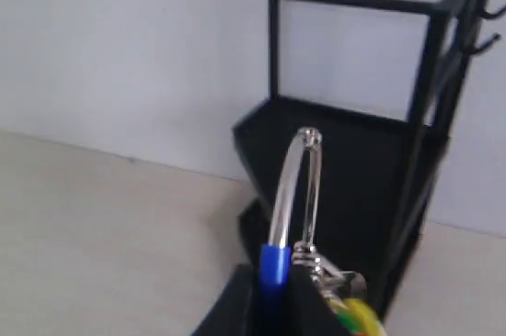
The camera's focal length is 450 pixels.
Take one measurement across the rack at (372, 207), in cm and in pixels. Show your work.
True size ≈ 23.9 cm
Edges: (270, 78), (446, 149)
Size in the image = sqrt((446 - 270)^2 + (149 - 78)^2) = 190 px
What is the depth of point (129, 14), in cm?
65.3
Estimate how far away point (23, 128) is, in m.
0.903
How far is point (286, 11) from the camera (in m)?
0.561
